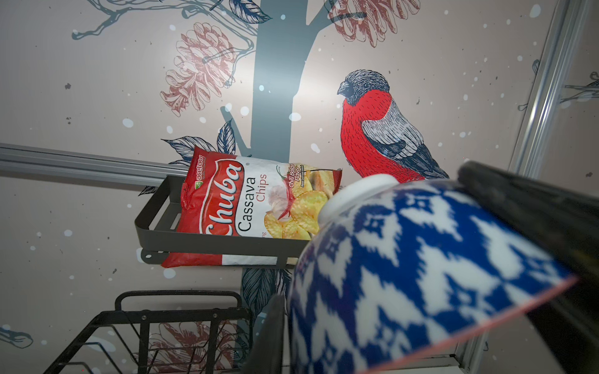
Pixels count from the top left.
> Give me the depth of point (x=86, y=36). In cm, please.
35.6
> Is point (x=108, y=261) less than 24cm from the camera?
no
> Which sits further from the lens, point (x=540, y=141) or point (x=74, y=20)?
point (x=540, y=141)
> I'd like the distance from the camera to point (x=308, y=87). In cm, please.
44.4
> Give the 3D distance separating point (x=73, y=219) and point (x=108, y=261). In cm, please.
9.7
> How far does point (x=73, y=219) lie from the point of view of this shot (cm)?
40.0
